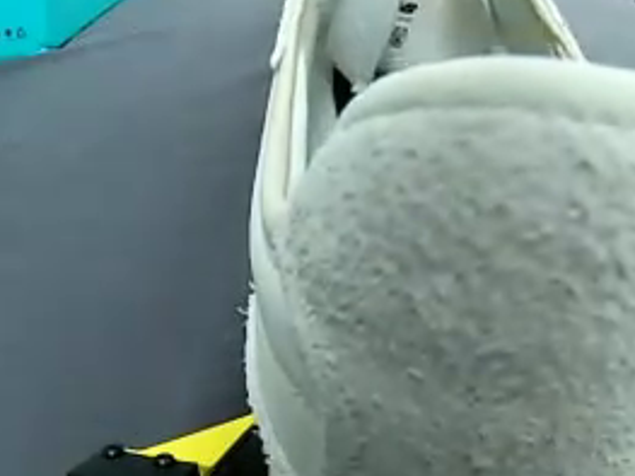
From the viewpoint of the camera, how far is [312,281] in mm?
63

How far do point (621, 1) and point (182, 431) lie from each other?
30.00 inches

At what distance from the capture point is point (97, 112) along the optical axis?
0.279 m

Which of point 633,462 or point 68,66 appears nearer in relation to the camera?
point 633,462

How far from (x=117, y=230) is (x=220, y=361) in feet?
0.265

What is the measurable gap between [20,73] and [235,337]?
31.9 cm

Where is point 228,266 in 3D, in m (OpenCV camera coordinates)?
(-0.033, 0.010, 0.184)

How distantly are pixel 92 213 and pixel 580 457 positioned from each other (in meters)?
0.206

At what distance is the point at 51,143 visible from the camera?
0.834 feet

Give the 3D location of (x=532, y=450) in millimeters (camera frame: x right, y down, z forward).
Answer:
(26, 27, 56)

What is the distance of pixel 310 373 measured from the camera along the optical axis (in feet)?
0.218

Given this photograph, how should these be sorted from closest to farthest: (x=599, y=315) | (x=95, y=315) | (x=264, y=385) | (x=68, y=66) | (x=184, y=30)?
(x=599, y=315), (x=264, y=385), (x=95, y=315), (x=68, y=66), (x=184, y=30)

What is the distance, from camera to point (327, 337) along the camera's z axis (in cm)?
6.3

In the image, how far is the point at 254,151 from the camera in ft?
0.795

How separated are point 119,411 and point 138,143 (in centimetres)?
15.2

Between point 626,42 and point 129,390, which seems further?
point 626,42

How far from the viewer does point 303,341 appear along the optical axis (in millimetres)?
66

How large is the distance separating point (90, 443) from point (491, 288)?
0.423ft

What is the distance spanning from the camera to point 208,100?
11.24 inches

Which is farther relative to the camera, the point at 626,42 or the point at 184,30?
the point at 626,42

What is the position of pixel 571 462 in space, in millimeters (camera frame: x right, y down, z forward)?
(31, 30, 56)

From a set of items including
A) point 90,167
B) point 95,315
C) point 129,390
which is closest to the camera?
point 129,390

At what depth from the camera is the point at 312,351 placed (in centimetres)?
6.5
